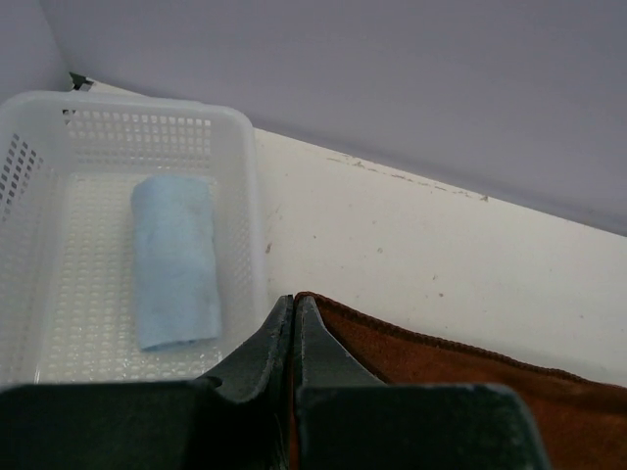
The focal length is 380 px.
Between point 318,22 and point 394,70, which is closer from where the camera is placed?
point 318,22

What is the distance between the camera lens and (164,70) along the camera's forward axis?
21.13 inches

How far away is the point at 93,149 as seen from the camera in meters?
0.47

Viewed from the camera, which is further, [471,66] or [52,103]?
[471,66]

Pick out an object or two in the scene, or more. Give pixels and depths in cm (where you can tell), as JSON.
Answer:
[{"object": "white mesh basket", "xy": [246, 147]}, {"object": "light sky-blue towel", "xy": [176, 259], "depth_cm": 39.6}]

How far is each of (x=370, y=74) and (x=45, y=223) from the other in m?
0.44

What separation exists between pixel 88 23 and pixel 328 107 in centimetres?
32.9

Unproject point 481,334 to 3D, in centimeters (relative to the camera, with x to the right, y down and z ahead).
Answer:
(22.8, 13.6, 53.7)

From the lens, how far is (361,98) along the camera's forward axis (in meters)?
0.54

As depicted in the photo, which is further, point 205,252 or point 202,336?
point 205,252

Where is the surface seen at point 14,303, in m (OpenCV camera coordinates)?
(-0.310, 0.066, 0.383)

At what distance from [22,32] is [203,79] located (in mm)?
210

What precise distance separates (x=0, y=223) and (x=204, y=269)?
20.7 centimetres

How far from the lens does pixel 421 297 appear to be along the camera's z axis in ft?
1.77

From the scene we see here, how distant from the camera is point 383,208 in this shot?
59.4cm

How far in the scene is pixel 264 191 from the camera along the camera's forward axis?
1.812ft

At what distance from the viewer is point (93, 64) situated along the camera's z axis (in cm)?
54.3

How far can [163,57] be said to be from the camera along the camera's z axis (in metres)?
0.52
